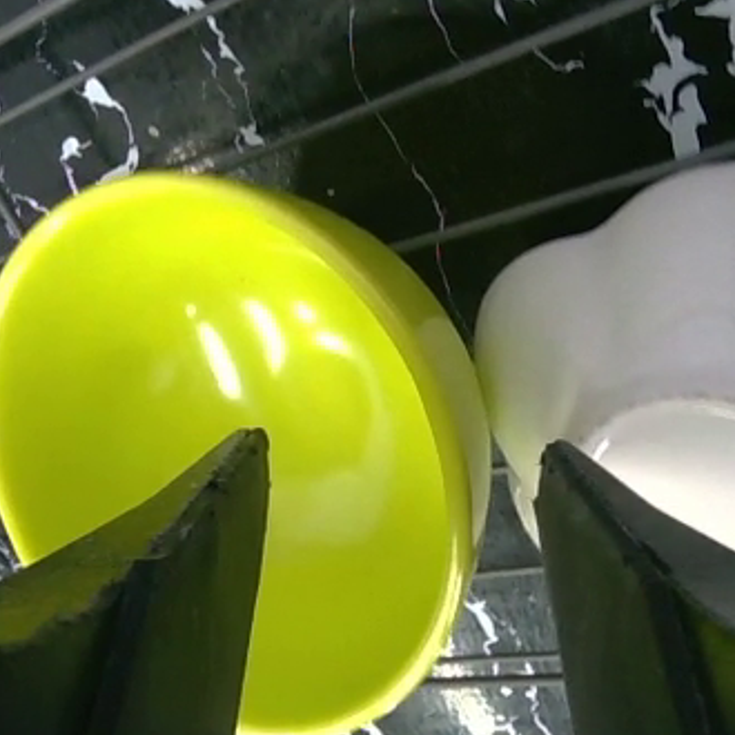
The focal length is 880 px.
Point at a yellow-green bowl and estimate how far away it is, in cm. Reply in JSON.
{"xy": [177, 312], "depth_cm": 19.0}
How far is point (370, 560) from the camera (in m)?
0.176
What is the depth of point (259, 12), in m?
0.199
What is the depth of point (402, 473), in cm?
18.3
